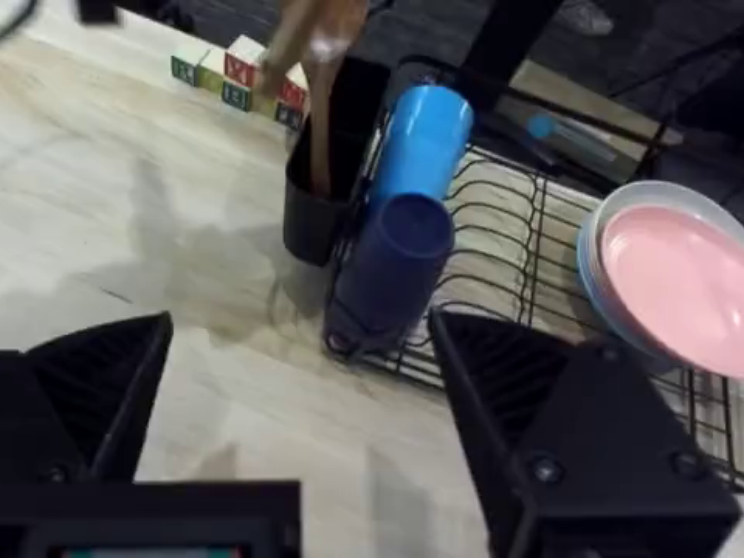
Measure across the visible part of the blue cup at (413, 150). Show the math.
True size ≈ 6.9 cm
Endpoints: (385, 143), (458, 163)
Size in pixels = sqrt((458 - 385)^2 + (163 - 143)^2) = 76 px
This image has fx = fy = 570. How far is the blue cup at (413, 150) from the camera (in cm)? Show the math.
Depth = focal length * true size / size in pixels = 570 * 6.9 / 76 = 51.8 cm
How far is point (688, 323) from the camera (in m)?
0.50
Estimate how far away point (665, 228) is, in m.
0.54
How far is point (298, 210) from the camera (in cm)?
42.4
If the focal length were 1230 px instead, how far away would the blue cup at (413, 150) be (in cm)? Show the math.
Depth = focal length * true size / size in pixels = 1230 * 6.9 / 76 = 111.7 cm
